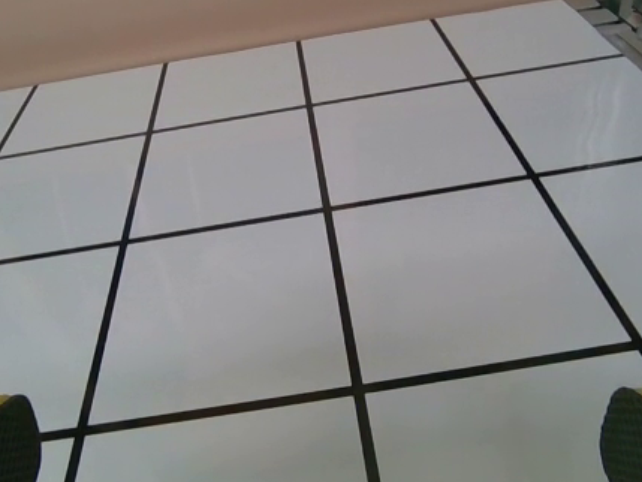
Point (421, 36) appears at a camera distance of 0.41m.
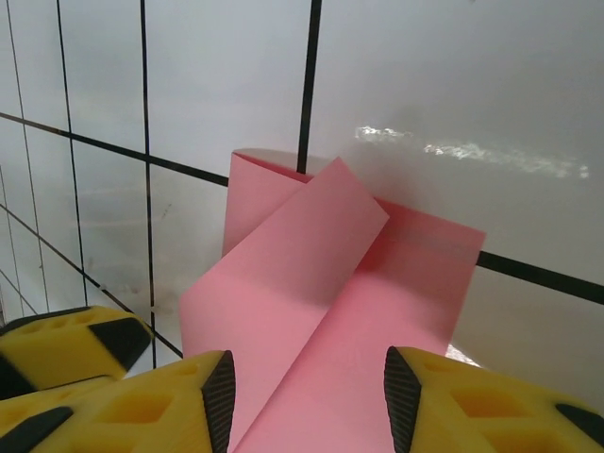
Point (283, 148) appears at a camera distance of 0.13m.
